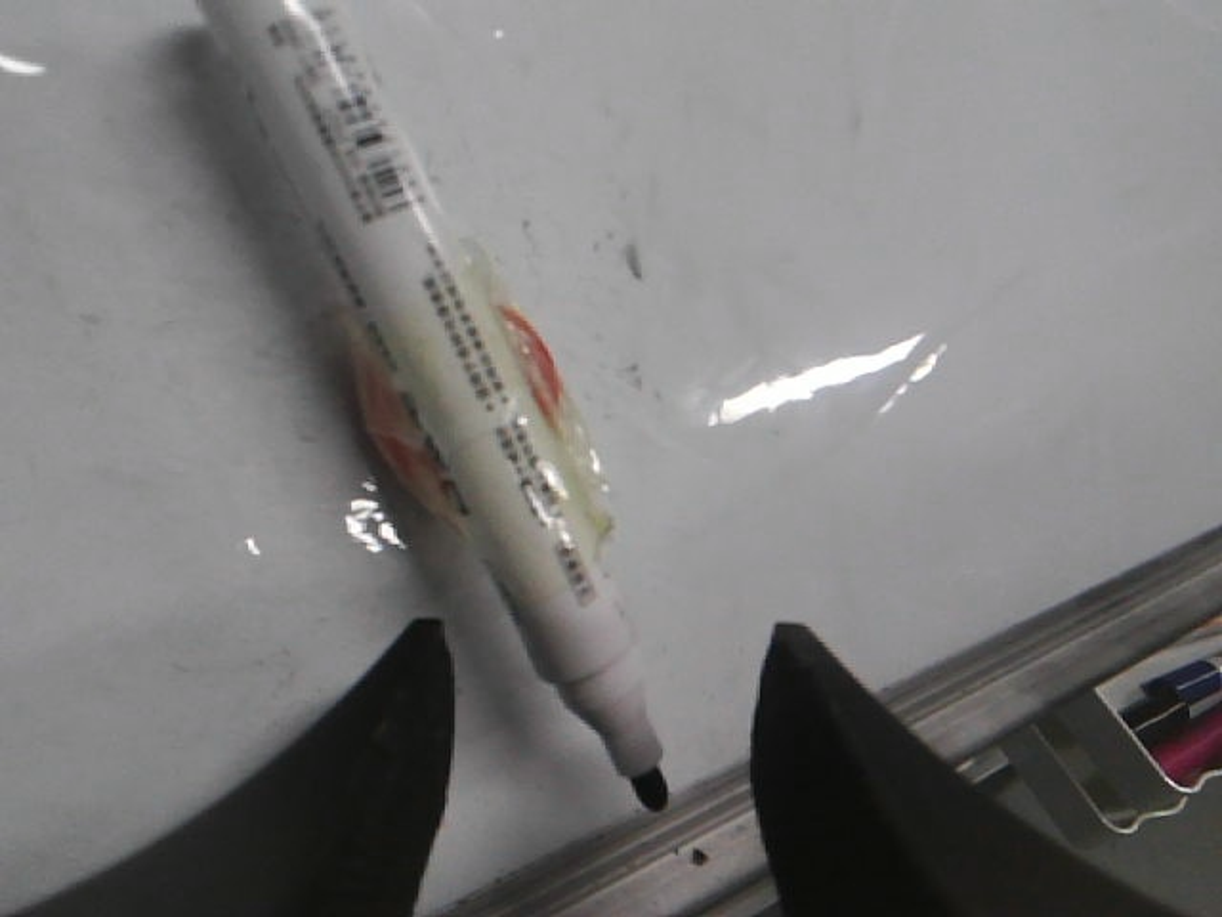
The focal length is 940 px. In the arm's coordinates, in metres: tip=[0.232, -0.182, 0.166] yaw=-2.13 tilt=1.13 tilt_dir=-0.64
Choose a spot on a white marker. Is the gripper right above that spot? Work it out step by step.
White marker: pixel (468, 415)
Where the gripper would land: (543, 843)
Error right in the picture ~ -0.023 m
Error up in the picture ~ 0.029 m
Picture right, in the arm's axes = (cos(yaw), sin(yaw)) = (cos(-2.13), sin(-2.13)) = (-0.531, -0.848)
Picture up, in the arm's axes = (-sin(yaw), cos(yaw)) = (0.848, -0.531)
Move = error right * picture right + error up * picture up = -0.023 * (-0.531, -0.848) + 0.029 * (0.848, -0.531) = (0.037, 0.004) m
New position = tip + move = (0.232, -0.182) + (0.037, 0.004) = (0.269, -0.178) m
Length of the move = sqrt(0.037**2 + 0.004**2) = 0.037 m
Lined up (within 0.02 m)? 0.037 >= 0.02, so no
